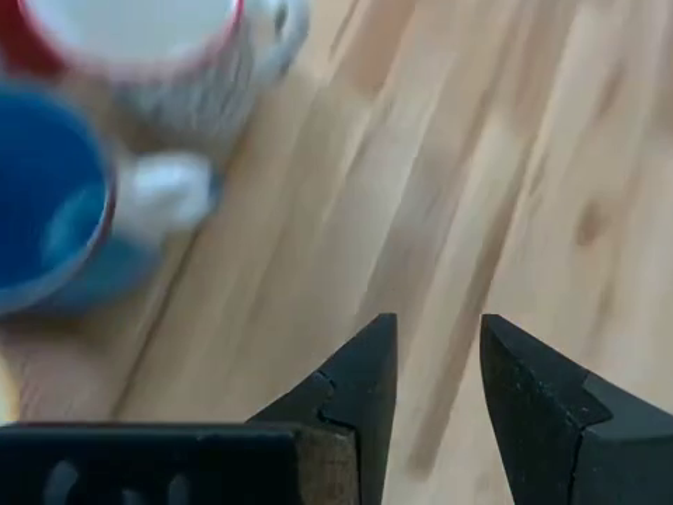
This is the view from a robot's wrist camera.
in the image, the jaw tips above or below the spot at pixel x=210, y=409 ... Above
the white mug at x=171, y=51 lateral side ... Left
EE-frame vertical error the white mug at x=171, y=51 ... Up: 7 cm
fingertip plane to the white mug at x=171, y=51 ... 10 cm
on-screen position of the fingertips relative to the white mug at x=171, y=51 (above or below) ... Below
